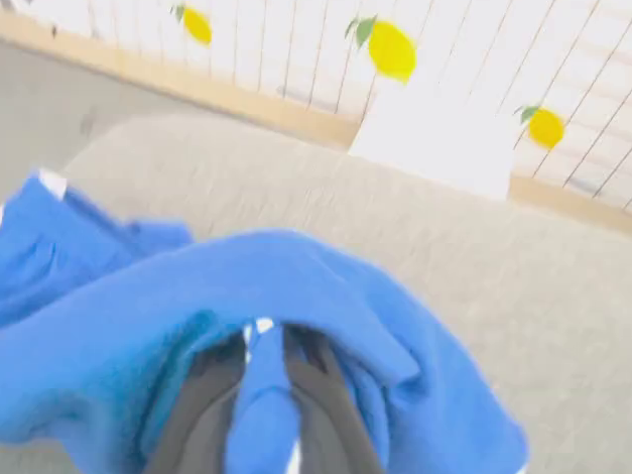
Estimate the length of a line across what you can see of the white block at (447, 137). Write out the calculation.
Actual size: about 22.1 cm
Opposite edges: (368, 111), (512, 159)
Apparent size = sqrt((512 - 368)^2 + (159 - 111)^2) = 152 px
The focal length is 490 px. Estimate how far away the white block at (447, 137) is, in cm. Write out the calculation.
Distance from the camera = focal length * actual size / apparent size = 490 * 22.1 / 152 = 71.2 cm
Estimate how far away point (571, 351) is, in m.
0.242
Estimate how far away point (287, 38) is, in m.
0.809
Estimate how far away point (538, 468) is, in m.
0.203
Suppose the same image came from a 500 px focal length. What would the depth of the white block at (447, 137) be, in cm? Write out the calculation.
Distance from the camera = focal length * actual size / apparent size = 500 * 22.1 / 152 = 72.7 cm
